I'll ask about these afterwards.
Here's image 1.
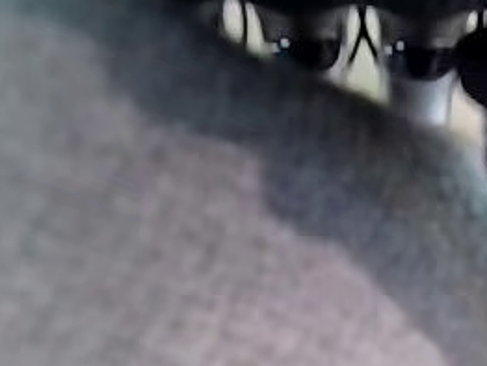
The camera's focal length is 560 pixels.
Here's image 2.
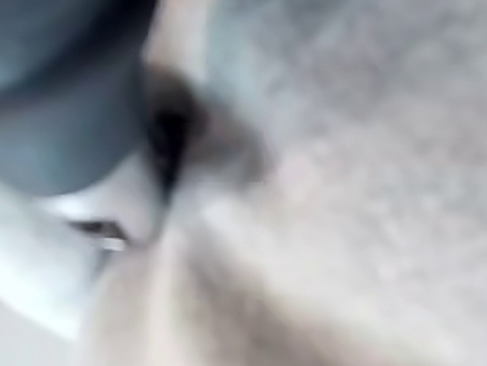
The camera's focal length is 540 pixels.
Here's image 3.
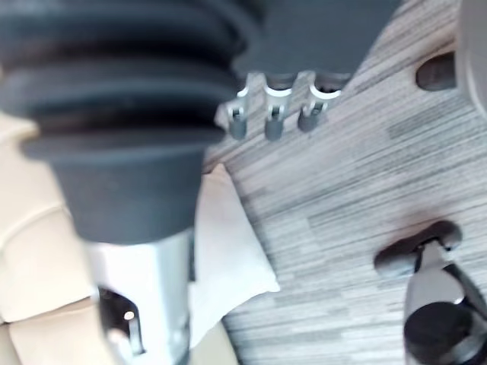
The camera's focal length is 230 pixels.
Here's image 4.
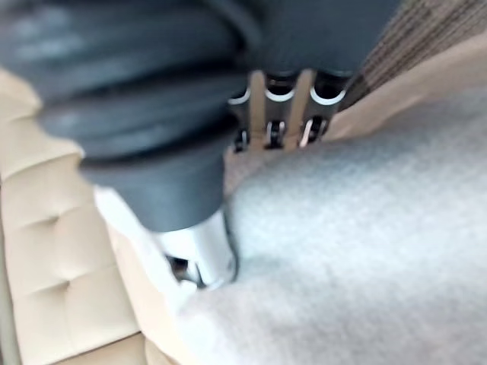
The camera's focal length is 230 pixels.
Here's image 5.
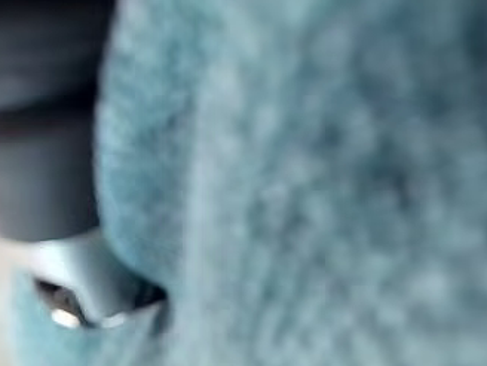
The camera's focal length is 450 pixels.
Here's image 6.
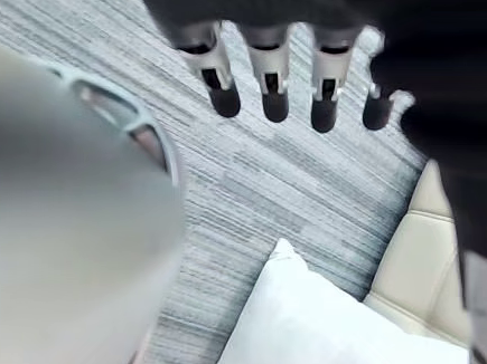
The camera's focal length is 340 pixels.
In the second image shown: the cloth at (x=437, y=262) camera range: 7.7 centimeters
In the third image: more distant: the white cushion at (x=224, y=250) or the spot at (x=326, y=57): The white cushion at (x=224, y=250)
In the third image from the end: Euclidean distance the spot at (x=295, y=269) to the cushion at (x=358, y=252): 2.3 centimeters
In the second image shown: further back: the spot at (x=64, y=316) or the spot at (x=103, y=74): The spot at (x=64, y=316)
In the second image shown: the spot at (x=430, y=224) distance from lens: 7.8 centimeters
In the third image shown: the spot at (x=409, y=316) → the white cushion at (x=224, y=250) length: 38.3 centimeters
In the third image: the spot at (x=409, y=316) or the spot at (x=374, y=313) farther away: The spot at (x=374, y=313)
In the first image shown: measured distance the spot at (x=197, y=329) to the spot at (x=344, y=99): 3.7 centimeters
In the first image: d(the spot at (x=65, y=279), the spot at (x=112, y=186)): 1.1 centimeters
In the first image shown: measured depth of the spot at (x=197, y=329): 6.7 centimeters
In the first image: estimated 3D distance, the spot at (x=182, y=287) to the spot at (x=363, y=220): 2.5 centimeters
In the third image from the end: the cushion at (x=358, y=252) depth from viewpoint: 8.0 centimeters
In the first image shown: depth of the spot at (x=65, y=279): 6.6 centimeters
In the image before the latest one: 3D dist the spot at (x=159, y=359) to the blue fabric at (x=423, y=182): 5.4 centimeters
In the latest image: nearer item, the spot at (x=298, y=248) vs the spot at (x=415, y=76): The spot at (x=415, y=76)
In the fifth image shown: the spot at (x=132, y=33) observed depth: 8.3 centimeters
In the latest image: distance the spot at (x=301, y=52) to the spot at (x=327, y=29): 55.7 centimeters
